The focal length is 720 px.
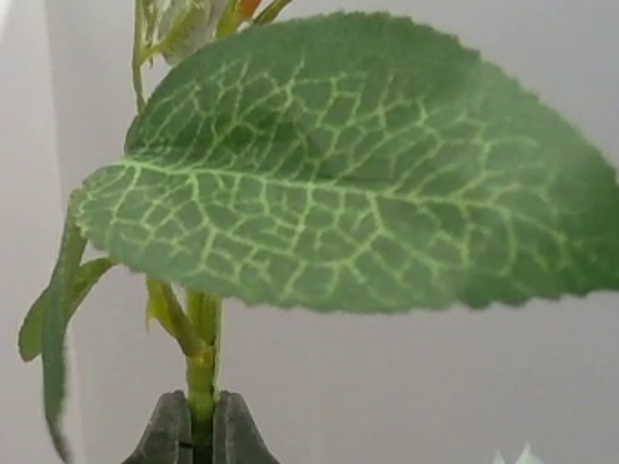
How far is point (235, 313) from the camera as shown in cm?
63.3

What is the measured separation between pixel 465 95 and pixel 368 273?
31mm

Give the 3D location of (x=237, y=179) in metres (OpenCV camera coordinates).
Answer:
(-0.010, -0.007, 0.103)

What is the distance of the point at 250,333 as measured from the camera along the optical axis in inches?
24.39

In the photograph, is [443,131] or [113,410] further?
[113,410]

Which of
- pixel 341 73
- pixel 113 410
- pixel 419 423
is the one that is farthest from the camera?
pixel 113 410

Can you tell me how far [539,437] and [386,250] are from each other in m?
0.40

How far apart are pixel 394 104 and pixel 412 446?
441mm

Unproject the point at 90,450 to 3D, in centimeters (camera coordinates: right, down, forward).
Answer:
(-26.1, 26.0, 80.8)

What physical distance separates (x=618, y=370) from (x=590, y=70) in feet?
0.55

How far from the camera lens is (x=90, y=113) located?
0.80 metres

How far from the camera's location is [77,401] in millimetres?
825

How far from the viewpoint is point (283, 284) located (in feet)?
0.29

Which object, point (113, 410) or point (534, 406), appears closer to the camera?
point (534, 406)

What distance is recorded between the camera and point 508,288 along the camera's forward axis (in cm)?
8.7

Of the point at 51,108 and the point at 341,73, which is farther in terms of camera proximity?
the point at 51,108

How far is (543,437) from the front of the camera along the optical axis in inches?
17.43

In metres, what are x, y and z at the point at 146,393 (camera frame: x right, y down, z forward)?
(-0.171, 0.170, 0.727)

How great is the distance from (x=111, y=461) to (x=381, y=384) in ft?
1.32

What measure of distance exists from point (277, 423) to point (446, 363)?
176mm

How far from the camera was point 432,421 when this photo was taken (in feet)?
1.62

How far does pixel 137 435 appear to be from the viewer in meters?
0.74

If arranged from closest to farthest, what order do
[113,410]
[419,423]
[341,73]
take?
1. [341,73]
2. [419,423]
3. [113,410]
